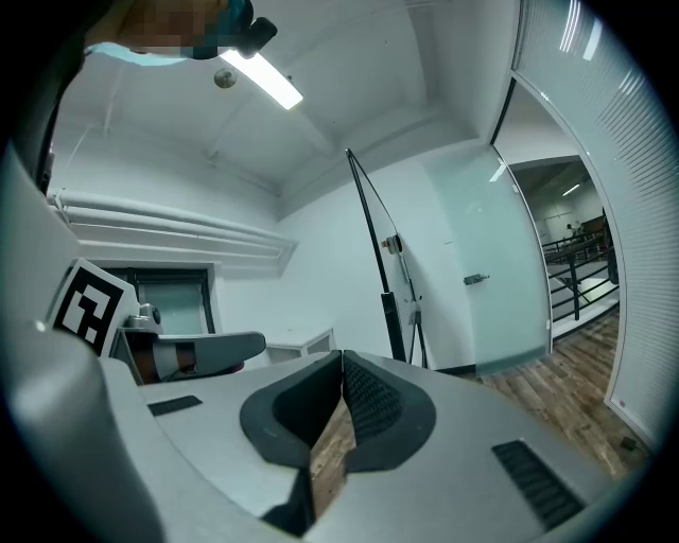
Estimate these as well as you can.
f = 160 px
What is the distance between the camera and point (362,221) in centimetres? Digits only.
185
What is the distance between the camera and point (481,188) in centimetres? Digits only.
118
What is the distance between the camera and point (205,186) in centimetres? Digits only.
153
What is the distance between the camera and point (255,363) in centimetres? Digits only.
172
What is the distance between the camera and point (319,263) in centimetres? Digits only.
213
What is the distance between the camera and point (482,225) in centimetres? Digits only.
121
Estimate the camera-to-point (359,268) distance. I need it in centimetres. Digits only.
187
